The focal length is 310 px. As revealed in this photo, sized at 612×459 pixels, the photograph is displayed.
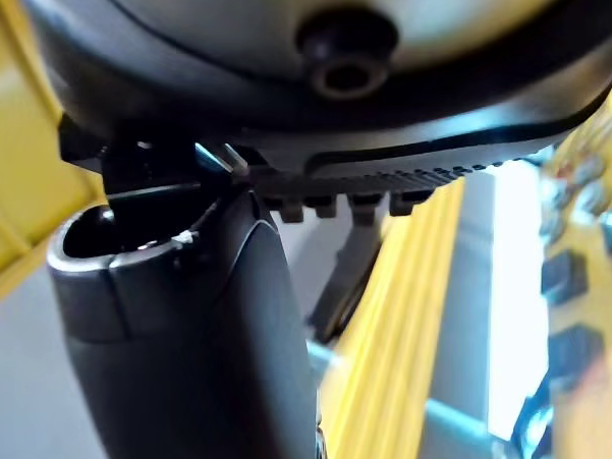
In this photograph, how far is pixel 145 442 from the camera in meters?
0.055

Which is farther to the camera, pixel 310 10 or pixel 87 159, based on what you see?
pixel 87 159

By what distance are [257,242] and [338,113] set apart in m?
0.030

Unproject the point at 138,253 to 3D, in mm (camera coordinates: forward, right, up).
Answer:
(46, -25, -4)

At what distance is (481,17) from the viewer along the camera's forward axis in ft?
0.158

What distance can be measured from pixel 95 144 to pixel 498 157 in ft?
0.293

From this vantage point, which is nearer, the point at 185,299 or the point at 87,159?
the point at 185,299

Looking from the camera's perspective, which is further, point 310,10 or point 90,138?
point 90,138

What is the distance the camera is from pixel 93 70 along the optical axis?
0.180ft

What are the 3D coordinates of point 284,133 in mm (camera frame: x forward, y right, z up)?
(60, -4, 18)

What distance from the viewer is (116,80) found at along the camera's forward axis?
0.181 feet

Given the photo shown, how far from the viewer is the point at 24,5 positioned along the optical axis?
50 millimetres

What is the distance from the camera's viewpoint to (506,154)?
2.54 inches

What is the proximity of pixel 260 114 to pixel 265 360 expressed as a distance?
0.162 feet

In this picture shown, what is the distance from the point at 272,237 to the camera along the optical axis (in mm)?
74

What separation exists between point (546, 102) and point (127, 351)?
8.5 cm

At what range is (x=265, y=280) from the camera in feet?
0.217

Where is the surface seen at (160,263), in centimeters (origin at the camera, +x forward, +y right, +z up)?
(4.6, -2.1, -0.5)

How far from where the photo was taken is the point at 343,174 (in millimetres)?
75

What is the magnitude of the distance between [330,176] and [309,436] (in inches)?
2.73

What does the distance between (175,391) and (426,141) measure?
6.5 centimetres
